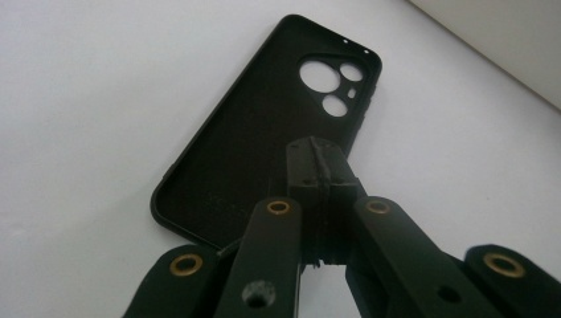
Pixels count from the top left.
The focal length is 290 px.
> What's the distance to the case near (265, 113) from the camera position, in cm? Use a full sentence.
In this image, the depth of the case near (265, 113) is roughly 17.2 cm.
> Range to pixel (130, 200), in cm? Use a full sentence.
Measured from the camera, pixel (130, 200) is 13.7 cm away.
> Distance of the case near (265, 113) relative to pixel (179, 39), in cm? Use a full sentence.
From pixel (179, 39) to the case near (265, 113) it is 7.9 cm.
